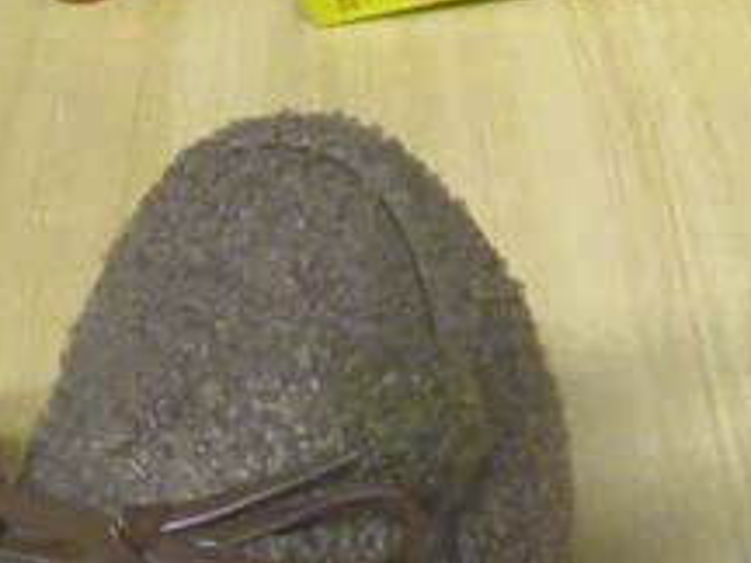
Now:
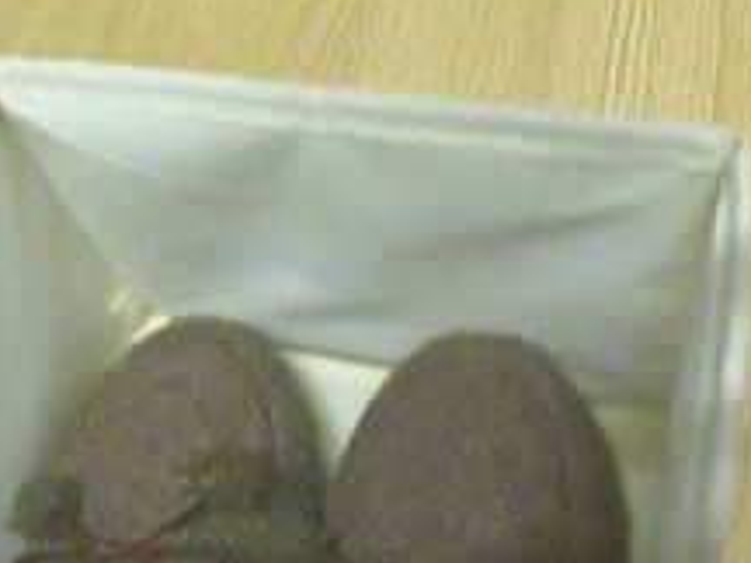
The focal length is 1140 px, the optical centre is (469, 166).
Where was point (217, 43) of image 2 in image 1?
out of view
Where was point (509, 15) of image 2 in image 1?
out of view
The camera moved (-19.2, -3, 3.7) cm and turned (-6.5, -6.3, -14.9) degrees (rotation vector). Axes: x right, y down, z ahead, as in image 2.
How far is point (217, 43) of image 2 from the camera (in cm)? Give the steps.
Same point in image 1: out of view, so can't triangulate
Depth ≈ 49.3 cm
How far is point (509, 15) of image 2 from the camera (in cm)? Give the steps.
Same point in image 1: out of view, so can't triangulate
Depth ≈ 48.8 cm
